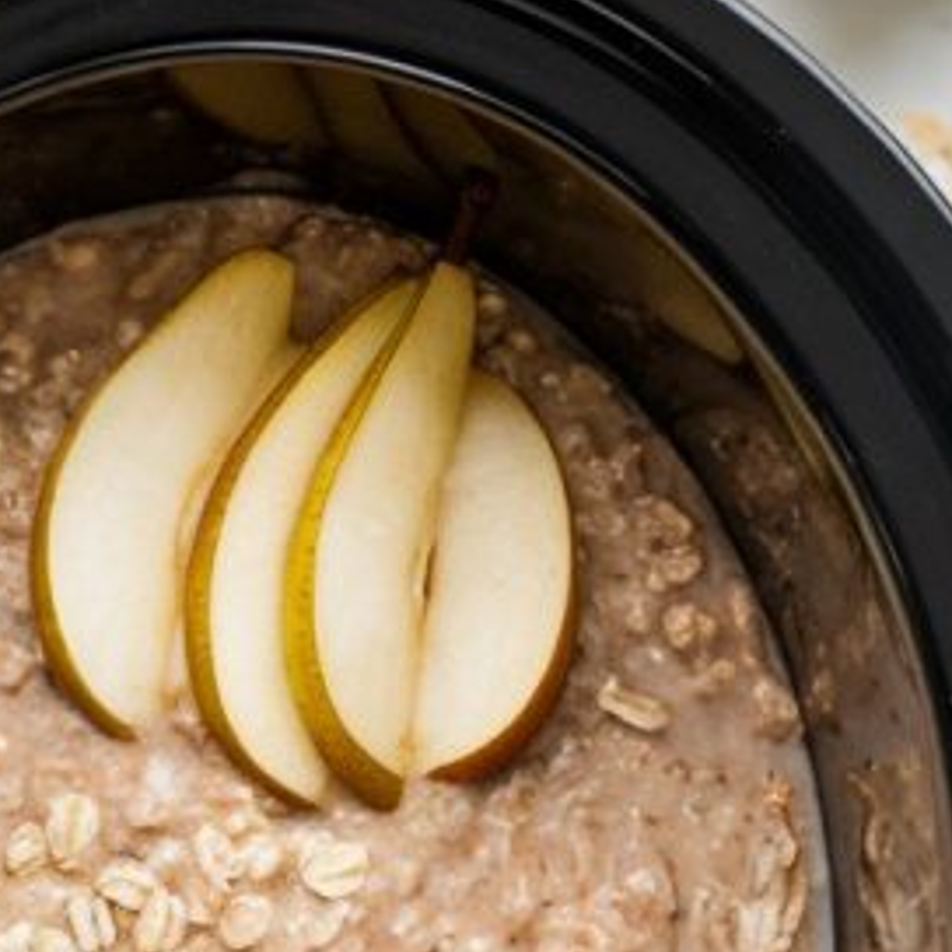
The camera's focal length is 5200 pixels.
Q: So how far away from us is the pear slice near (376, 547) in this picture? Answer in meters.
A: 0.837 metres
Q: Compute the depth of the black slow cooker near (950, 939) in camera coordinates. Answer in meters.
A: 0.775 metres
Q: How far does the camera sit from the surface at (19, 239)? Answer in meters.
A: 0.865 metres
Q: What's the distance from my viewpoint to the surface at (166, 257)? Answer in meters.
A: 0.865 metres
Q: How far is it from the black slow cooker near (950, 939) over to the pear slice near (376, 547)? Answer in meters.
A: 0.122 metres
